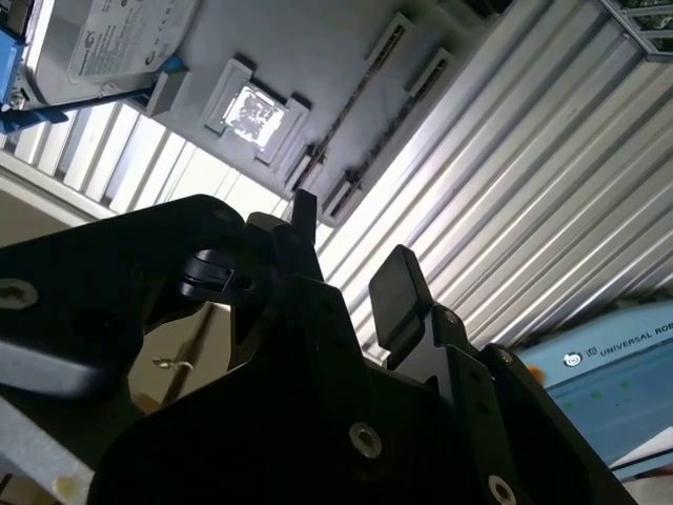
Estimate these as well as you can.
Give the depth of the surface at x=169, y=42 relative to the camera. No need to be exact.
265 millimeters
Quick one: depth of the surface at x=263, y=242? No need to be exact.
109 millimeters
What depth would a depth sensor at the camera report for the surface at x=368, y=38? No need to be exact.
284 millimeters
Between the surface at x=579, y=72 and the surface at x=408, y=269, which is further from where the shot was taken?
The surface at x=579, y=72
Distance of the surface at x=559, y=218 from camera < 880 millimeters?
Yes
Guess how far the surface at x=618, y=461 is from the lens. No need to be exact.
453 millimeters
